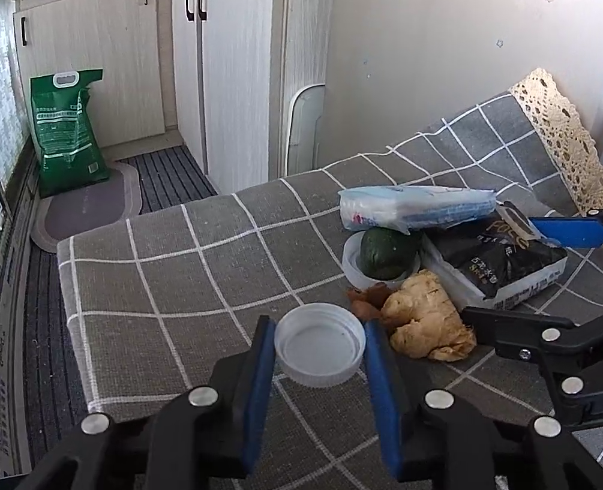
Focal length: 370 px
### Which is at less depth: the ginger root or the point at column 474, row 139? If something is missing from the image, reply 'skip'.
The ginger root.

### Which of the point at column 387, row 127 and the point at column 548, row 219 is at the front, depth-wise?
The point at column 548, row 219.

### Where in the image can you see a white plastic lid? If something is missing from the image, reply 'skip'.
column 320, row 348

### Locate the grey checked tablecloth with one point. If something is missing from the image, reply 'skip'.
column 203, row 270

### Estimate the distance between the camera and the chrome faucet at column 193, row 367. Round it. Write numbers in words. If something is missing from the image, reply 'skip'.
skip

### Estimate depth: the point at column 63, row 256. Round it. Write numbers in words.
Fifteen centimetres.

